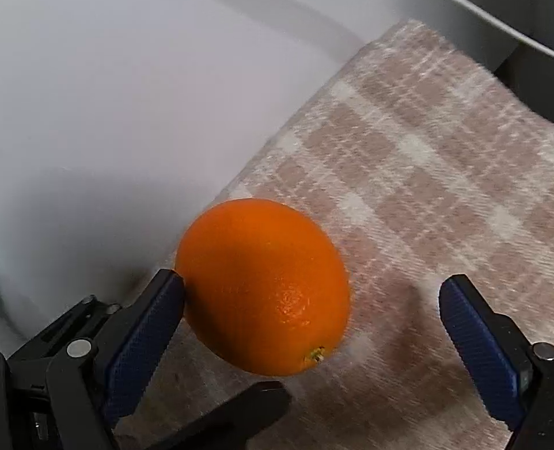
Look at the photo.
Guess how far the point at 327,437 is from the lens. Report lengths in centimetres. It's 13.0 cm away.
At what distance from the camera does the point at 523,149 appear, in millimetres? Somewhere near 116 mm.
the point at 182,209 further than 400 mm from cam nope
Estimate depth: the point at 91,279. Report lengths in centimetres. The camera is 20.3 cm from the point at 91,279.
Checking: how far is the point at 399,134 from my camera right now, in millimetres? Depth: 148 mm.
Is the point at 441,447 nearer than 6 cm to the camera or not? nope
